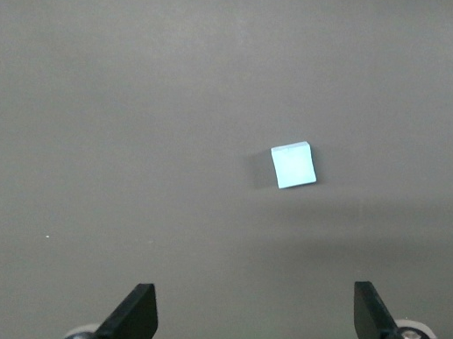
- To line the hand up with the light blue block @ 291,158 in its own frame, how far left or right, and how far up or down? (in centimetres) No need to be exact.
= 3 right, then 6 up
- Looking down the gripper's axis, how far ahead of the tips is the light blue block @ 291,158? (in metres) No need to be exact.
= 0.38
